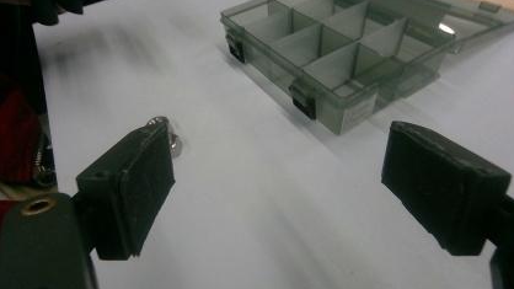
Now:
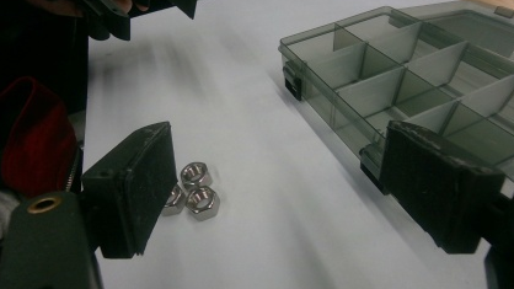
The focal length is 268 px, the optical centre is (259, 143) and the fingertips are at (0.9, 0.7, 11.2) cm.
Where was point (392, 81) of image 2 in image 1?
[314, 36]
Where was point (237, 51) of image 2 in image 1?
[186, 29]
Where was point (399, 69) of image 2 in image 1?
[316, 25]
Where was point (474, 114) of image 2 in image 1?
[376, 55]
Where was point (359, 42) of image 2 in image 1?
[286, 8]
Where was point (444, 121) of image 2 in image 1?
[352, 61]
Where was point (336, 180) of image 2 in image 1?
[275, 116]
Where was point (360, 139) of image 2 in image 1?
[289, 79]
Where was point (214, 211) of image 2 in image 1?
[178, 151]
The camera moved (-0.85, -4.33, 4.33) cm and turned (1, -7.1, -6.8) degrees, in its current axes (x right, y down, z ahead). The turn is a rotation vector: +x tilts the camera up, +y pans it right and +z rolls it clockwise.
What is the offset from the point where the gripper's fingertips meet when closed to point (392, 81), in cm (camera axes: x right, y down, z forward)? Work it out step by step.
In image 1: (314, 36)
Lens distortion: small
Corrected for the turn = (314, 36) rotated by (-1, 7.1, 6.8) degrees = (362, 47)
Shift in y = 47 − 81 = -34 px
Pixels from centre = 47 − 143 = -96 px
Depth = (focal length × move down − pixels from centre × move ahead) ÷ shift = (268 × (-4.33) − (-96) × 4.33) ÷ (-34) = (-1160.44 − (-415.68)) ÷ (-34) = -744.76 ÷ (-34) = 21.9 cm
Right of the camera = (x − centre x) × depth ÷ focal length = (392 − 259) × 21.9 ÷ 268 = 10.9 cm
Down from the camera = (y − centre y) × depth ÷ focal length = (81 − 143) × 21.9 ÷ 268 = -5.1 cm
From the fingertips = (right, down, depth) − fingertips = (10.9, -5.1, 21.9) − (0.9, 0.7, 11.2) = (10.0, -5.8, 10.7) cm
Would the fingertips close on that exact spot? no
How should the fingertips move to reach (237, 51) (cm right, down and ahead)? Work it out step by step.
In image 1: (186, 29)
Lens distortion: small
Corrected for the turn = (186, 29) rotated by (-1, 7.1, 6.8) degrees = (234, 31)
Shift in y = 31 − 51 = -20 px
Pixels from centre = 31 − 143 = -112 px
Depth = (focal length × move down − pixels from centre × move ahead) ÷ shift = (268 × (-4.33) − (-112) × 4.33) ÷ (-20) = (-1160.44 − (-484.96)) ÷ (-20) = -675.48 ÷ (-20) = 33.8 cm
Right of the camera = (x − centre x) × depth ÷ focal length = (237 − 259) × 33.8 ÷ 268 = -2.8 cm
Down from the camera = (y − centre y) × depth ÷ focal length = (51 − 143) × 33.8 ÷ 268 = -11.6 cm
From the fingertips = (right, down, depth) − fingertips = (-2.8, -11.6, 33.8) − (0.9, 0.7, 11.2) = (-3.7, -12.3, 22.6) cm
Would the fingertips close on that exact spot? no
